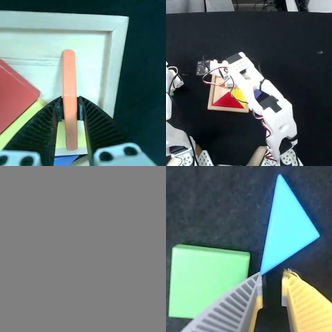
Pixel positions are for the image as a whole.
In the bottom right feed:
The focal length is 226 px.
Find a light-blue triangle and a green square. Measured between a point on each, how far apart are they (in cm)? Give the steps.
Light-blue triangle: pixel (285, 222), depth ≈ 10.5 cm
Green square: pixel (206, 279), depth ≈ 10.9 cm
Gap across the image ≈ 4.7 cm
Depth gap = 10.9 - 10.5 = 0.4 cm
Distance = sqrt(gap across the image^2 + depth gap^2) = sqrt(4.7^2 + 0.4^2) = 4.7 cm
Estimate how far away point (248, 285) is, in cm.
10.7
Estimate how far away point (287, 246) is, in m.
0.108
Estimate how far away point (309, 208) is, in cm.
11.2
